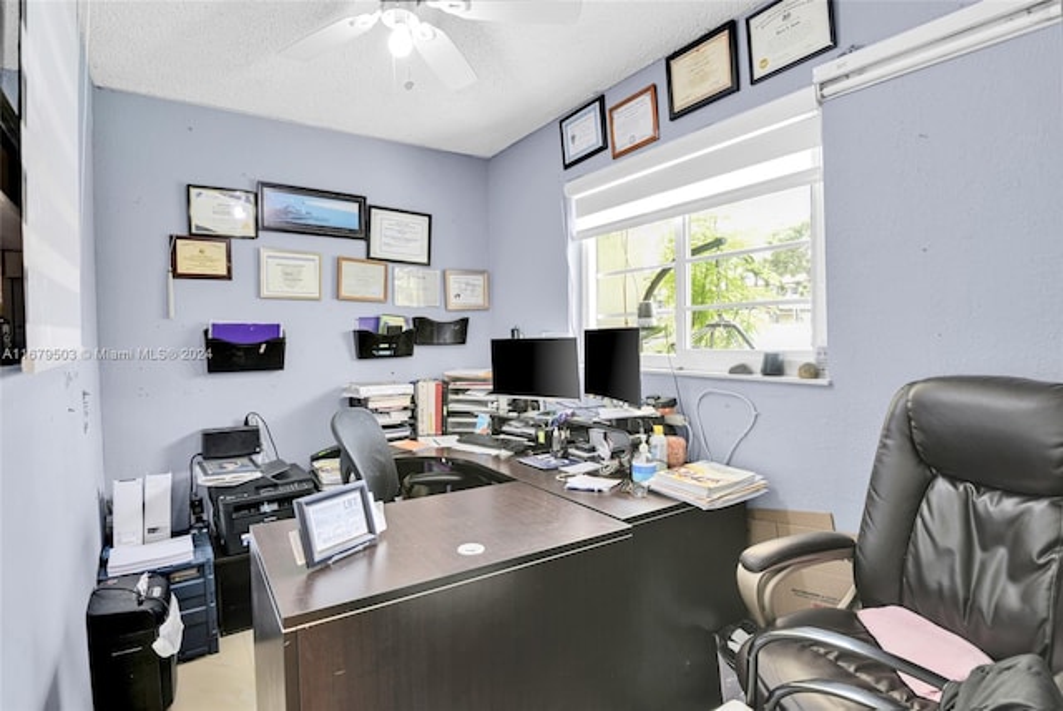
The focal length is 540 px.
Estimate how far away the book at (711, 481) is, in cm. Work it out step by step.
Endpoints: (649, 482), (760, 478)
Real size ≈ 39.5 cm
Size in pixels = sqrt((760 - 649)^2 + (482 - 478)^2) = 111 px
Distance from the camera = focal length * real size / size in pixels = 540 * 39.5 / 111 = 192.2 cm
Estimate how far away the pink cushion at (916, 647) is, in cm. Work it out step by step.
Endpoints: (870, 608), (938, 700)
Real size ≈ 26.5 cm
Size in pixels = sqrt((938 - 870)^2 + (700 - 608)^2) = 114 px
Distance from the camera = focal length * real size / size in pixels = 540 * 26.5 / 114 = 125.5 cm
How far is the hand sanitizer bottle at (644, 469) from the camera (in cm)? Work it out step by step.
Endpoints: (644, 441), (644, 495)
Real size ≈ 20.3 cm
Size in pixels = 495 - 441 = 54 px
Distance from the camera = focal length * real size / size in pixels = 540 * 20.3 / 54 = 203.0 cm
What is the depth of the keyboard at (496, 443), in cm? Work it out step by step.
Endpoints: (458, 435), (527, 450)
Real size ≈ 35.5 cm
Size in pixels = sqrt((527 - 458)^2 + (450 - 435)^2) = 71 px
Distance from the camera = focal length * real size / size in pixels = 540 * 35.5 / 71 = 270.0 cm
